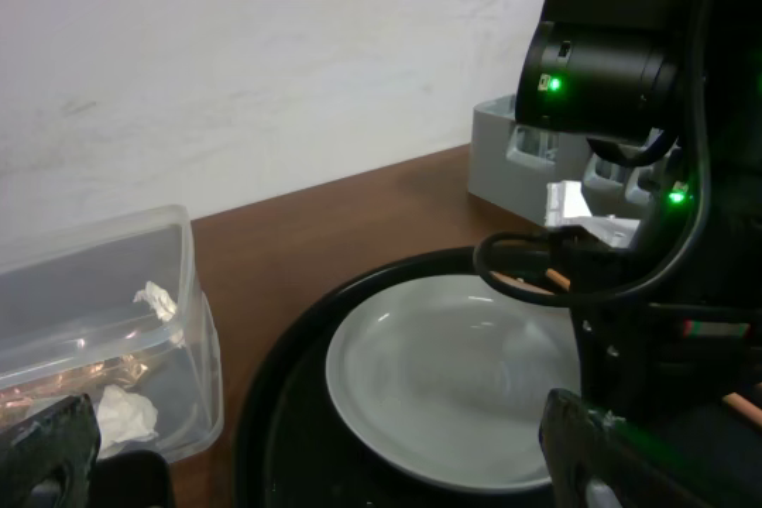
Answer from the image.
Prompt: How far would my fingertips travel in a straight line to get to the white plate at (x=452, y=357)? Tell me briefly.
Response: Approximately 26.2cm.

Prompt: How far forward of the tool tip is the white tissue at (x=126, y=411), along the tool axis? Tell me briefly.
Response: Looks like 14.5cm.

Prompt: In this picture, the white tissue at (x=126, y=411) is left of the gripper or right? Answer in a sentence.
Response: For the white tissue at (x=126, y=411), it's left.

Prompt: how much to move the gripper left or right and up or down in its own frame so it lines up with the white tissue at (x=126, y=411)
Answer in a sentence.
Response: It's 12.4cm left and 14.4cm down.

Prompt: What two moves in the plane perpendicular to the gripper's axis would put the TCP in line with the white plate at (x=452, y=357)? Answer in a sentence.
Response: It's 9.5cm right and 14.3cm down.

